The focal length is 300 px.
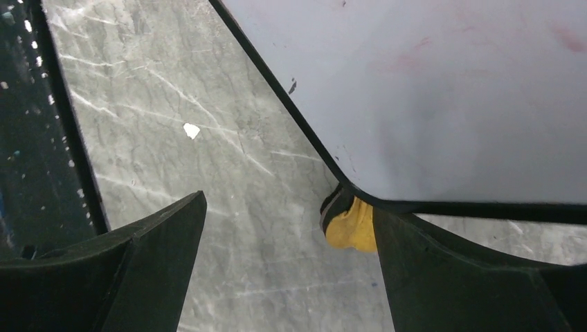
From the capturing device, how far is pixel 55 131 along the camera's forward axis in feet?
0.619

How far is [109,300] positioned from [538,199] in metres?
0.111

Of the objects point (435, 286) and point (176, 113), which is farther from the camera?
point (176, 113)

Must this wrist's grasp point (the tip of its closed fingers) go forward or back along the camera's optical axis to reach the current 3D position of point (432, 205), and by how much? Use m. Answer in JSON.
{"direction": "back", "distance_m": 0.048}

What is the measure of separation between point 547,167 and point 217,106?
15.5 cm

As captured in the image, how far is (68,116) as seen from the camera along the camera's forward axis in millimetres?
187

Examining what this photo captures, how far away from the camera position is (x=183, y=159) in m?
0.188

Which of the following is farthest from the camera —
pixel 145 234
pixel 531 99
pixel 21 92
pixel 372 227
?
pixel 21 92

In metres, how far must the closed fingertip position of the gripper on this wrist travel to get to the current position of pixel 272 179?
0.039

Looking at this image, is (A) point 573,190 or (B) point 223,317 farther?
(B) point 223,317

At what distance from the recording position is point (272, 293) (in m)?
0.208

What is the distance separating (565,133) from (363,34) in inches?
2.06

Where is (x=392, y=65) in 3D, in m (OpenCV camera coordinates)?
(0.026, -0.027, 0.082)

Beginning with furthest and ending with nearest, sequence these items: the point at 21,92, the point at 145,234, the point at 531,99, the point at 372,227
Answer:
the point at 21,92 → the point at 372,227 → the point at 145,234 → the point at 531,99

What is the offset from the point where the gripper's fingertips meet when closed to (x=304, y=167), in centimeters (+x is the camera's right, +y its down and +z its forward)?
(0.9, -1.7, 3.3)

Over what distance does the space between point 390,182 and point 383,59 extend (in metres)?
0.046

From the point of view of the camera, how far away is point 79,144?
192 mm

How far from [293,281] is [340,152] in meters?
0.122

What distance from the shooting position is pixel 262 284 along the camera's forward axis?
0.207 m

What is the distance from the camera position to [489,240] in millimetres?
184

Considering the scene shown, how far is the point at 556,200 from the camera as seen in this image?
0.070 m

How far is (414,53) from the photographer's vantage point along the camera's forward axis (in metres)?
0.076

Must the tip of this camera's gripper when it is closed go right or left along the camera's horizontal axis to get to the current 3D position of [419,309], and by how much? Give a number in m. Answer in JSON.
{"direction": "right", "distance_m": 0.042}

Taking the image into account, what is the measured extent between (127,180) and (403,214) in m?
0.172

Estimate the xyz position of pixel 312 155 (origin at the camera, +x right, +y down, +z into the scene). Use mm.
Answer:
(8, -5, 180)

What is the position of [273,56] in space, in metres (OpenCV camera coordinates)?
(-0.009, -0.039, 0.108)

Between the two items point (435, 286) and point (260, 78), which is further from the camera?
point (260, 78)
